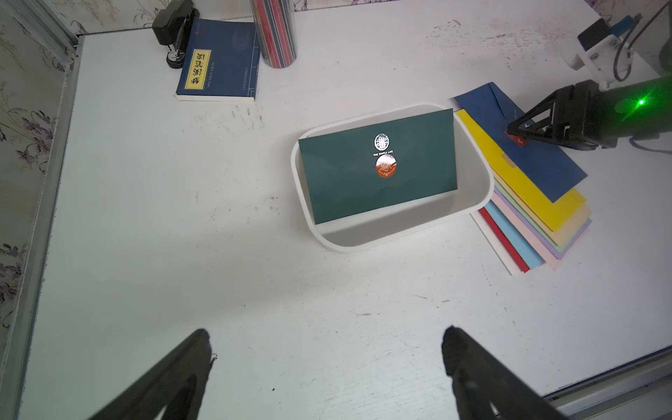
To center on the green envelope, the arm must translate right.
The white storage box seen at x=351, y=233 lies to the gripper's right.
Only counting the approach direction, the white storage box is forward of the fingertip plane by 21.4 cm.
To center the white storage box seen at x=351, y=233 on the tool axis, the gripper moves 2.6 cm to the right and 9.1 cm down.
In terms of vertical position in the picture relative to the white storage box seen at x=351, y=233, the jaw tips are further down.
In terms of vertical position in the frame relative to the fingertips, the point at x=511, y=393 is further down.
